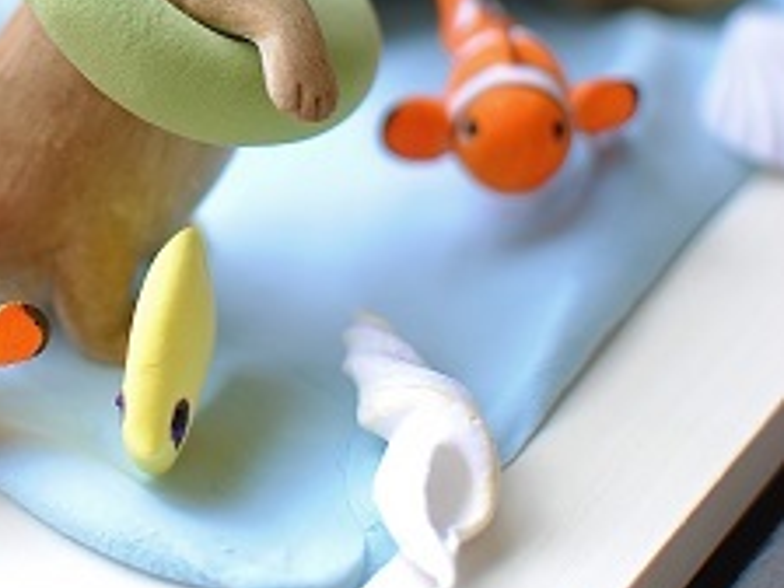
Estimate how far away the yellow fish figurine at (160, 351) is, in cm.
41.5
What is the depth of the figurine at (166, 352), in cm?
41.5
